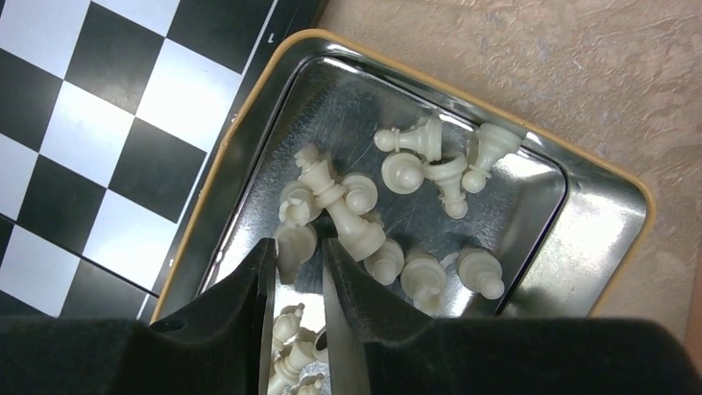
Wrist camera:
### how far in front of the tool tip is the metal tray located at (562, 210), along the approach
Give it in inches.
0.6in

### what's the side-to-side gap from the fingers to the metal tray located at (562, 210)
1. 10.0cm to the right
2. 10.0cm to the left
1. 10.0cm to the right

